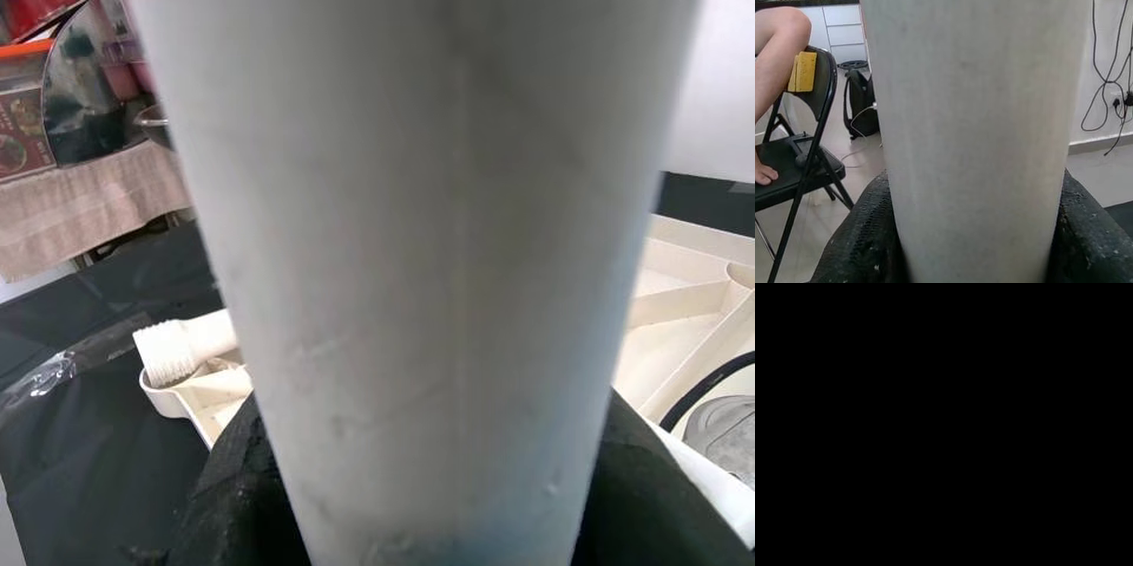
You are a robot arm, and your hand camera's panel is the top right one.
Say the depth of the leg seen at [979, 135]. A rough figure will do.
About 5 centimeters.

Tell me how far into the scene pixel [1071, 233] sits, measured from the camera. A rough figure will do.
I'd estimate 6 centimeters.

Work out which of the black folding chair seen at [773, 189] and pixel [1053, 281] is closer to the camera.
The closer one is pixel [1053, 281].

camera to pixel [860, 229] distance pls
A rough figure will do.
That's 6 centimeters.

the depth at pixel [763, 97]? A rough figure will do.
I'd say 86 centimeters.

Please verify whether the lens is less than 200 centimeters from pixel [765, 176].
Yes.

